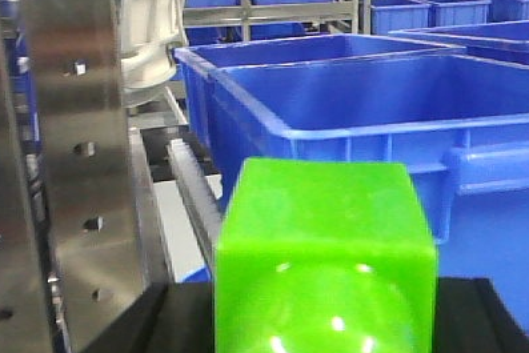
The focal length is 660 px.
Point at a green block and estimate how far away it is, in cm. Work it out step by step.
Pixel: (324, 247)
Edges: (214, 320), (433, 324)
Size in pixels = √((433 - 214)² + (324 - 320)²) = 219 px
Physical size ≈ 3.0 cm
Distance from the camera = focal length × physical size / size in pixels = 660 × 3.0 / 219 = 9.0 cm
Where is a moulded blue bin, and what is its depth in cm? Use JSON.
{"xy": [524, 152], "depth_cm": 40.1}
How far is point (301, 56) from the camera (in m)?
1.118
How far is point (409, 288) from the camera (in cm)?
8.9
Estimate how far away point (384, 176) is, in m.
0.113
